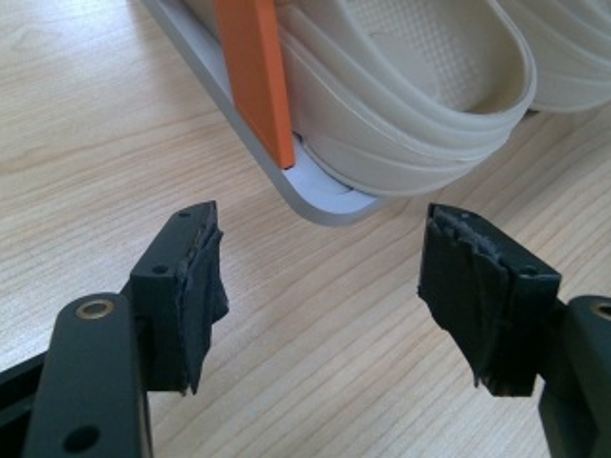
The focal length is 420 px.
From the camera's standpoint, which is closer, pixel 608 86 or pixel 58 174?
pixel 58 174

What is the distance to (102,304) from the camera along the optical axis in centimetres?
6.9

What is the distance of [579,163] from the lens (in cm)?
24.5

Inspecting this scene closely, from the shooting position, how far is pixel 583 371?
0.063 metres

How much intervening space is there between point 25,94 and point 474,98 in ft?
0.616

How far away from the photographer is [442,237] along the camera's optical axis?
0.317 ft

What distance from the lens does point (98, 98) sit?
17.6cm

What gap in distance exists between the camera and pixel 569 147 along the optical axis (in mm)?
249

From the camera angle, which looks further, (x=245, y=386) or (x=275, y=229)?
(x=275, y=229)

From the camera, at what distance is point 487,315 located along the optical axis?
0.080m

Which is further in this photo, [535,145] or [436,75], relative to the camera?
[535,145]

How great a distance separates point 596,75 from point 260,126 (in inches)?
6.39

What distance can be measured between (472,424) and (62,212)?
17.8cm

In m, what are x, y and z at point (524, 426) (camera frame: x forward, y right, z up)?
(0.170, 0.087, -0.079)

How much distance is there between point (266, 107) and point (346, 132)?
0.033 m

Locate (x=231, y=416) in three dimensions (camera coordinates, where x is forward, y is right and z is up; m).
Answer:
(0.141, -0.025, -0.065)

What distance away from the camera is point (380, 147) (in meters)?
0.155
